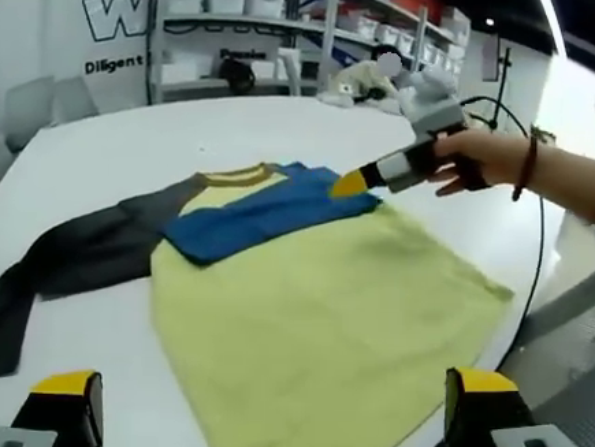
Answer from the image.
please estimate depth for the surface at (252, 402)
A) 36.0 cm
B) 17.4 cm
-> B
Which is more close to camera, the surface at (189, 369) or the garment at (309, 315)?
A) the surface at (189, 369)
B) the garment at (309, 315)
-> A
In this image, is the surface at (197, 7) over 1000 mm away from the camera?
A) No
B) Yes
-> B
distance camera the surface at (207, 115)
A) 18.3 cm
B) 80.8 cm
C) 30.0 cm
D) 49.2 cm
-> B
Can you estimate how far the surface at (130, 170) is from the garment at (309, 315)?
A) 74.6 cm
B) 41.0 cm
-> B
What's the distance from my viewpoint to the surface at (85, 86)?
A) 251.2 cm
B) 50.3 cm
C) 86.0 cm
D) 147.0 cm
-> D
